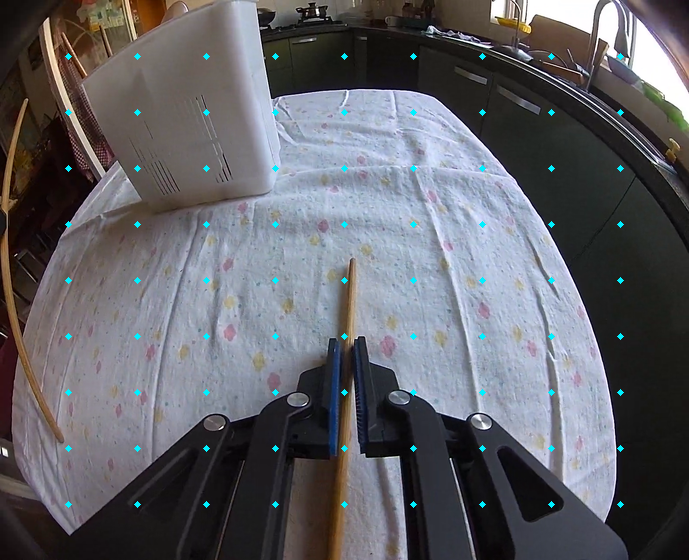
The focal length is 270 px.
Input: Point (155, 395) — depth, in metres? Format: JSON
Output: {"estimate_m": 0.118}
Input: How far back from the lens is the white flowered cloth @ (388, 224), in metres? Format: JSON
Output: {"estimate_m": 0.174}
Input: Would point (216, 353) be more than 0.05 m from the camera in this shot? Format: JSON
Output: {"estimate": true}
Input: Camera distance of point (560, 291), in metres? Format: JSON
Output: {"estimate_m": 0.138}
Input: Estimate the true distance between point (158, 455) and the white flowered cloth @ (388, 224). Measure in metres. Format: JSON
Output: {"estimate_m": 0.205}
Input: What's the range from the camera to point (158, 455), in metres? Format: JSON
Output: {"estimate_m": 0.098}
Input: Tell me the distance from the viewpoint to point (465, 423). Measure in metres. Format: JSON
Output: {"estimate_m": 0.066}
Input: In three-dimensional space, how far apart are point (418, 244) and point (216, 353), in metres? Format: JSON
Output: {"estimate_m": 0.138}
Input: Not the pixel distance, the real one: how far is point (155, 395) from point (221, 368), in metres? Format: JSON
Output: {"estimate_m": 0.050}
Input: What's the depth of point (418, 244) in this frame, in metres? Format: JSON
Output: {"estimate_m": 0.164}
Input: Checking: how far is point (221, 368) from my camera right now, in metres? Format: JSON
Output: {"estimate_m": 0.127}
